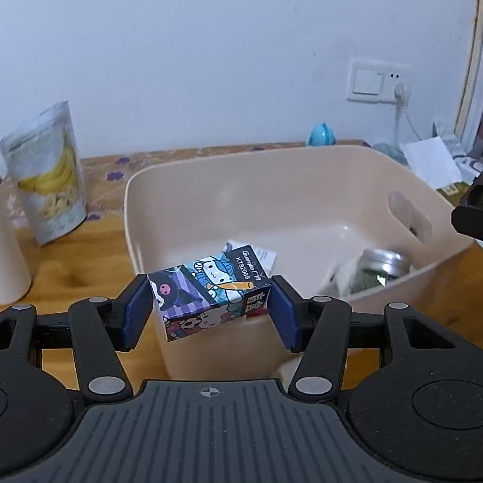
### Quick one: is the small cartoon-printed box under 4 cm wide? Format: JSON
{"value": true}

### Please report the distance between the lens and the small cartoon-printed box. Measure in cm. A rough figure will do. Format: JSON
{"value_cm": 14}

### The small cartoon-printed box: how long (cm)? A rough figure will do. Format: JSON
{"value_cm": 5}

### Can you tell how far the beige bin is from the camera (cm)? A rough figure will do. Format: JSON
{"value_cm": 42}

